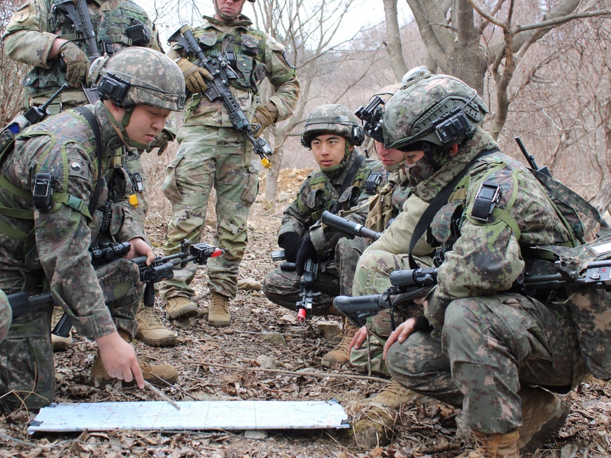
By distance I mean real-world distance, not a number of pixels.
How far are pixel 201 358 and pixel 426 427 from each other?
163 cm

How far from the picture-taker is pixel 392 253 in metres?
3.48

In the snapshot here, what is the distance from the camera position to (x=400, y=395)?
3269mm

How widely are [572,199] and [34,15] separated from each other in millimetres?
3908

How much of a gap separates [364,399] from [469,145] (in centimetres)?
149

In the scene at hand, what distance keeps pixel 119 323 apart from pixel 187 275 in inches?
53.6

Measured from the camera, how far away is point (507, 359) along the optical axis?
2.43 meters

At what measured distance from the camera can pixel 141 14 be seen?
4638 millimetres

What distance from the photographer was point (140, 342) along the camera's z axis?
4029 mm

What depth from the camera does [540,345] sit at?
2556 millimetres

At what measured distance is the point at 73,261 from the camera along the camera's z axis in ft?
8.64

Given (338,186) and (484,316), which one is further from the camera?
(338,186)

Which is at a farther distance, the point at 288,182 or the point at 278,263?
the point at 288,182

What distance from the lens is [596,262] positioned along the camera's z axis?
7.67ft

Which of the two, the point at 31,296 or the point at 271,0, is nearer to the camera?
the point at 31,296

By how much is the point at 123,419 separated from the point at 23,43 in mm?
2843

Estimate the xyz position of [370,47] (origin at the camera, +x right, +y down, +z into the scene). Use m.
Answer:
(1.73, -4.89, 15.67)

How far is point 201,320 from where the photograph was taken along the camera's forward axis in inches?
190

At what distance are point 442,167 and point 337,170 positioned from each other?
188 centimetres

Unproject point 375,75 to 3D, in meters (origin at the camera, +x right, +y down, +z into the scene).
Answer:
(2.36, -5.18, 19.62)

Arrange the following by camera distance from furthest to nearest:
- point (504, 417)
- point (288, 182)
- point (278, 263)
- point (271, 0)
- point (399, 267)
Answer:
point (288, 182) → point (271, 0) → point (278, 263) → point (399, 267) → point (504, 417)

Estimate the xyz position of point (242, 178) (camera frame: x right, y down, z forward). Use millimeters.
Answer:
(-541, -434, 5040)

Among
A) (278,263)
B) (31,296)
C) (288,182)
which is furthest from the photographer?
(288,182)
